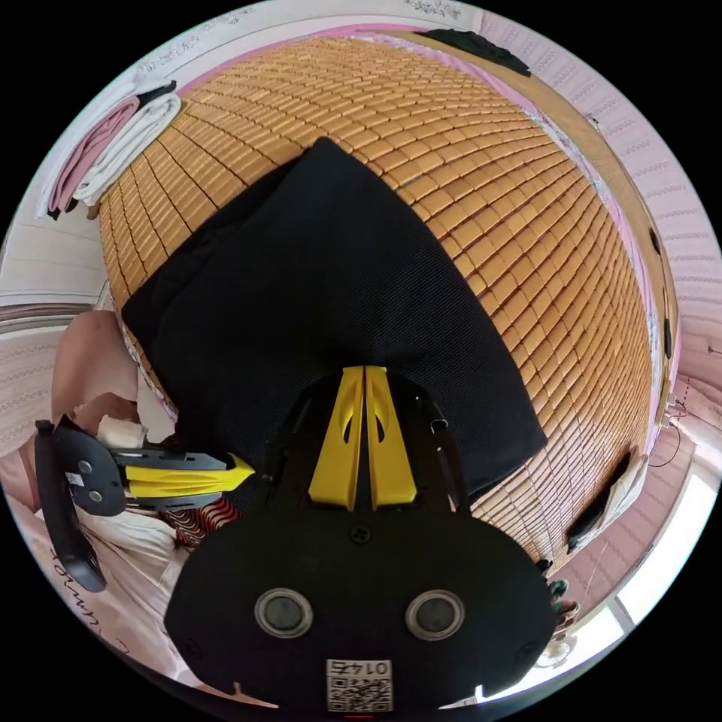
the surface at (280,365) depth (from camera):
149mm
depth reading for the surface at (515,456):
167mm
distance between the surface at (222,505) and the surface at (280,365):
176mm
